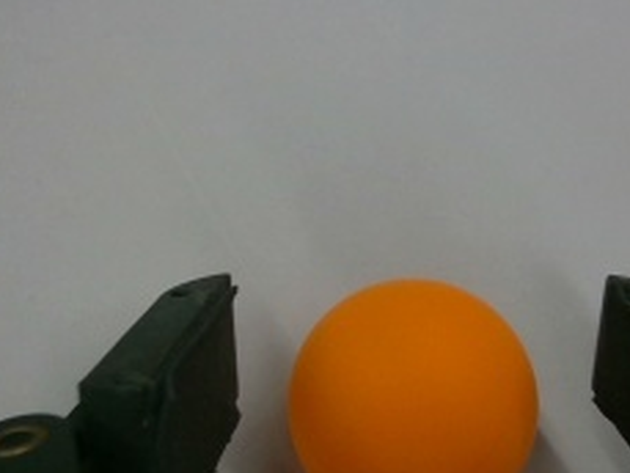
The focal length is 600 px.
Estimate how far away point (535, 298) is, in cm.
13.2
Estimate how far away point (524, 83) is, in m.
0.162
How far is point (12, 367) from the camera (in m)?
0.113
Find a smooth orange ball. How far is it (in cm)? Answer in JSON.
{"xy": [411, 397], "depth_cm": 8.2}
